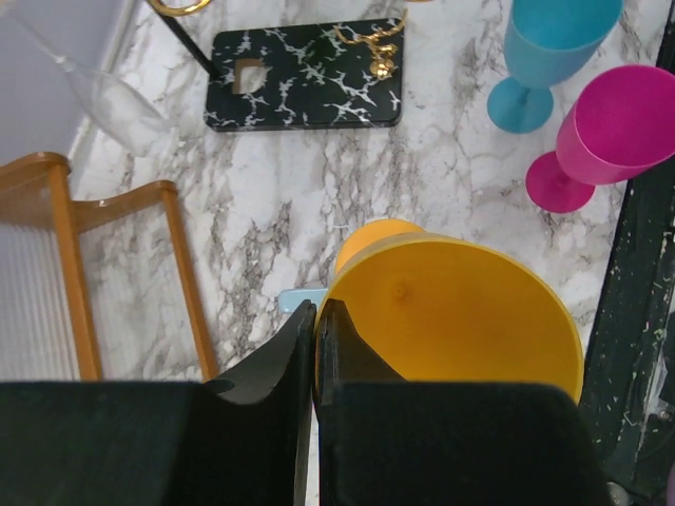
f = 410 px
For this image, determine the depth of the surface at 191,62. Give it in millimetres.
592

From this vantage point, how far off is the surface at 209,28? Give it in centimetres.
59.4

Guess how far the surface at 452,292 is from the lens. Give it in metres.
0.157

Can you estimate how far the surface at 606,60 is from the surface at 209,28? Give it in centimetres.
52.5

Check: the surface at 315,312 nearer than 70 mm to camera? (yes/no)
No.

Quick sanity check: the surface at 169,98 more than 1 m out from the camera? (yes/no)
No.

